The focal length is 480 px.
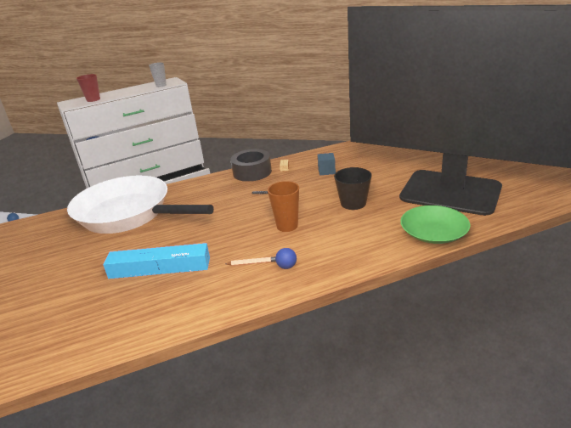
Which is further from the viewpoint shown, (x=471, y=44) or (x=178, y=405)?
(x=178, y=405)

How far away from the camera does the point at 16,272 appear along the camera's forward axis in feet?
3.404

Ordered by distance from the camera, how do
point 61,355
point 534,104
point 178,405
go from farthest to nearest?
point 178,405, point 534,104, point 61,355

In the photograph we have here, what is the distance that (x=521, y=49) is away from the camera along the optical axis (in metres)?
0.931

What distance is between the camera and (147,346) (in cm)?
81.2

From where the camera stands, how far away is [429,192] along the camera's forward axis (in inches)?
45.26

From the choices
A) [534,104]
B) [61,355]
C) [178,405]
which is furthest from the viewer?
[178,405]

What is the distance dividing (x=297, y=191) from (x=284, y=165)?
320 mm

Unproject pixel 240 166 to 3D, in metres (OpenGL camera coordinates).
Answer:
(-0.120, 0.130, -1.291)

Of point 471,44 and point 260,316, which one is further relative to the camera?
point 471,44

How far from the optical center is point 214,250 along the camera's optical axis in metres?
1.037

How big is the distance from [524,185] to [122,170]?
1.894 m

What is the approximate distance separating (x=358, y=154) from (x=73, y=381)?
943mm

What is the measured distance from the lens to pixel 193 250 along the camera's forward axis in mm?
979

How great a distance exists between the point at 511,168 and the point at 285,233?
63.9cm

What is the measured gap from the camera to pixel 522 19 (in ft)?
2.966

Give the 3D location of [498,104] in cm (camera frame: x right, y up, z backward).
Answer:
(45.4, 23.3, -100.2)

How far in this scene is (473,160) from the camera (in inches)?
51.17

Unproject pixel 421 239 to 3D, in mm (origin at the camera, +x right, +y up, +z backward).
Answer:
(276, -53, -963)

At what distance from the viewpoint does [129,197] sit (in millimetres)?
1283

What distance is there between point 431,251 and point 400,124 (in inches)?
13.26

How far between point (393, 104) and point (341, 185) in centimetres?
23.1
